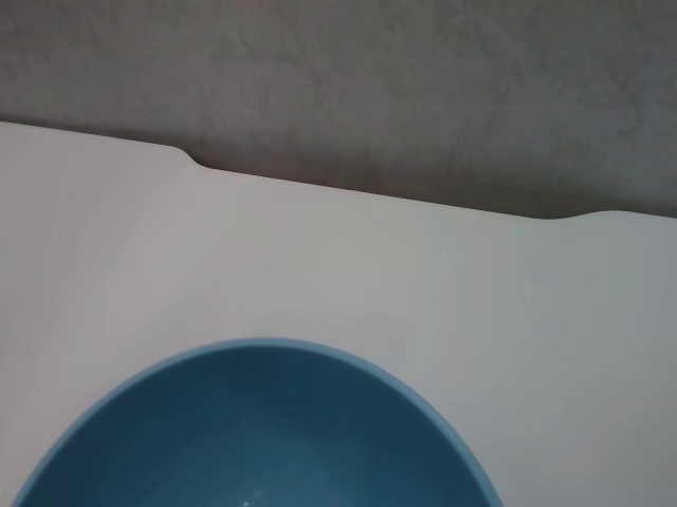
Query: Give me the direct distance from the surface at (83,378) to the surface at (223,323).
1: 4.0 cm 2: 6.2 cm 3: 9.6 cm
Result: 3
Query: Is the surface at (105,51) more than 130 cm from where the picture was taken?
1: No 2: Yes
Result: 1
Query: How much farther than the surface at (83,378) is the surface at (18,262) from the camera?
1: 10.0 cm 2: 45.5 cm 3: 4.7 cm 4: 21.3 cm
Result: 1
